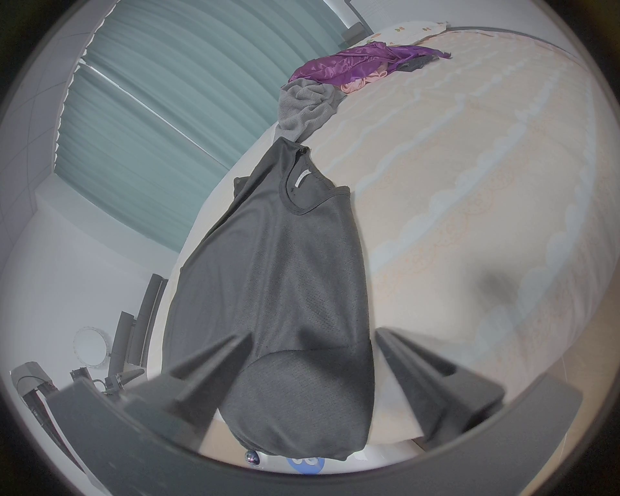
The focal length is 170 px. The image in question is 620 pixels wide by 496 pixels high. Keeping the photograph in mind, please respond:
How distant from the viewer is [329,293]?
0.397 ft

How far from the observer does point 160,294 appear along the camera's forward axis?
1549 mm

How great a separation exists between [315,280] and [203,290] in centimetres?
26.9

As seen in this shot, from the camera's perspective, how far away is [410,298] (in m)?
0.09

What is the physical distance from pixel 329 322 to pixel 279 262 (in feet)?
0.28

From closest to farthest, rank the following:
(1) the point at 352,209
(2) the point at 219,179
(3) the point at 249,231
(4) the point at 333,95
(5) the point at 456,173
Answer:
(5) the point at 456,173 → (1) the point at 352,209 → (3) the point at 249,231 → (4) the point at 333,95 → (2) the point at 219,179

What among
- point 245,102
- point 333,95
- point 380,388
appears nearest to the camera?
point 380,388

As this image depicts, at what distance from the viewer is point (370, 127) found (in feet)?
0.65

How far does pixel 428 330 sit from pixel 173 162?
2140 millimetres

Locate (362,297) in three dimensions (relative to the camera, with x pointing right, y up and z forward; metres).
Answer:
(0.034, -0.033, 0.105)

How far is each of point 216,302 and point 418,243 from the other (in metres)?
0.27

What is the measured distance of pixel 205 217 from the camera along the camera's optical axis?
28.82 inches

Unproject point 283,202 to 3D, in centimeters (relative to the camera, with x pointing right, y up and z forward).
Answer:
(-3.8, 6.5, 23.2)

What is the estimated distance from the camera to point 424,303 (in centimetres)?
8.0

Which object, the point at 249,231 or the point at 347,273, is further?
the point at 249,231

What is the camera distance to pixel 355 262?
0.12 metres

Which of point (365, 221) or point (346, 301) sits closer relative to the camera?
point (346, 301)

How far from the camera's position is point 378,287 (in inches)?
4.11

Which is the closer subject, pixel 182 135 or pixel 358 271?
pixel 358 271

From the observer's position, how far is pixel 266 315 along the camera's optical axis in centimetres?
15.0

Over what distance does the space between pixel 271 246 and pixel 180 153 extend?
1.89 metres

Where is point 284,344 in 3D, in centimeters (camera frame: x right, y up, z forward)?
(-2.1, -7.7, 12.2)

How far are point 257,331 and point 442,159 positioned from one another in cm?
22.8
